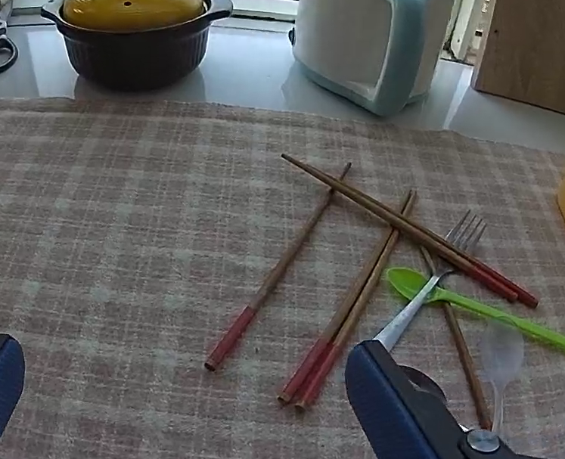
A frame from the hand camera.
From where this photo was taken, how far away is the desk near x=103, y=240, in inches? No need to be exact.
12 in
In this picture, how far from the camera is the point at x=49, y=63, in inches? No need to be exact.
18 in
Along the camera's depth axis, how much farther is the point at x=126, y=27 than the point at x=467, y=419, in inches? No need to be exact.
5 in
